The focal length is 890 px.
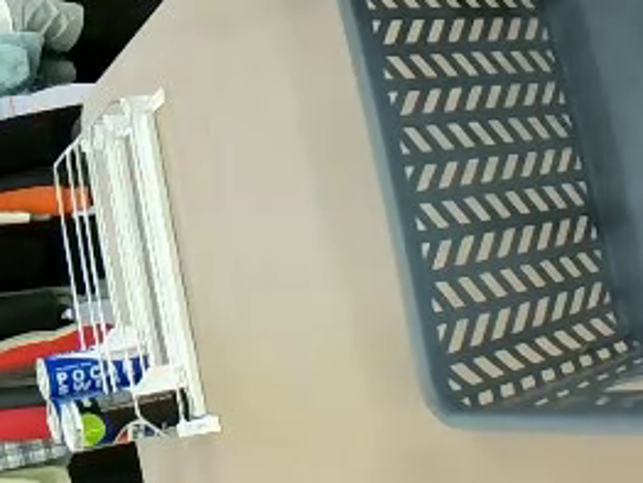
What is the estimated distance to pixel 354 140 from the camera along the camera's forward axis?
0.690 metres

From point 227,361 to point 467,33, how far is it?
0.643 meters

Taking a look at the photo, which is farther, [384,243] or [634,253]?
[384,243]

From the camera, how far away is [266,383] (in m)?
0.903

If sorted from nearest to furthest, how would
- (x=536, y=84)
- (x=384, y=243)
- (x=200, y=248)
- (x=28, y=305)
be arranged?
(x=536, y=84) → (x=384, y=243) → (x=200, y=248) → (x=28, y=305)

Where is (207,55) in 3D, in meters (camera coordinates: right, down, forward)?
(-0.120, -0.200, 0.934)

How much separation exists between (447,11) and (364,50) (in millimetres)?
60

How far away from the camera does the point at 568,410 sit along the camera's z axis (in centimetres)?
33.4

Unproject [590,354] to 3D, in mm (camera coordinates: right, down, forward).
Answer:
(136, 56, 432)

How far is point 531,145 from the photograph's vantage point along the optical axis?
0.431 meters

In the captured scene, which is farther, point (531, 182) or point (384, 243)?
point (384, 243)

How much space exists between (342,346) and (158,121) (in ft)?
1.577

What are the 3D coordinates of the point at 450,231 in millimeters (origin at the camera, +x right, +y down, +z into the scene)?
(58, -4, 393)

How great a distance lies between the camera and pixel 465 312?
0.390 m

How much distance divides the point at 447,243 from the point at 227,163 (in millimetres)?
560

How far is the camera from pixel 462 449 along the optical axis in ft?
1.986

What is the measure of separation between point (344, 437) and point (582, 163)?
0.390 m

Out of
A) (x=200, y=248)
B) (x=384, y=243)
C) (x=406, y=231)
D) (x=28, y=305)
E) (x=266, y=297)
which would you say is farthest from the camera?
(x=28, y=305)

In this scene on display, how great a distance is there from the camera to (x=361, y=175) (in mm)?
687

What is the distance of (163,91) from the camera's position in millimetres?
1080

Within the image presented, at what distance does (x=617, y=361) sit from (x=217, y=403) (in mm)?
689

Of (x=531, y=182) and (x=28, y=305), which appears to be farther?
(x=28, y=305)

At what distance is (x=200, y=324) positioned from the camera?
1050 millimetres
